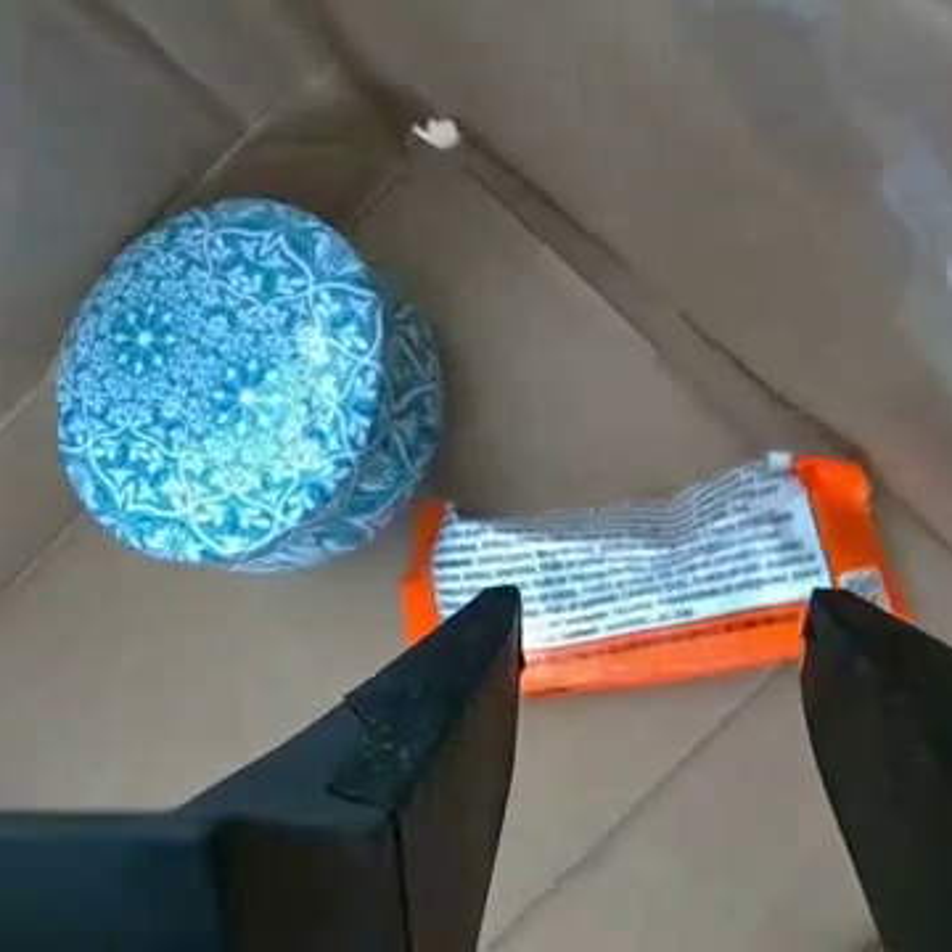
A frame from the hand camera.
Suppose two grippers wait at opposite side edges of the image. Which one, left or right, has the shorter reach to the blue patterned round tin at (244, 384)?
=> Left
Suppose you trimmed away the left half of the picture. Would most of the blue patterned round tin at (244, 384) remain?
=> No
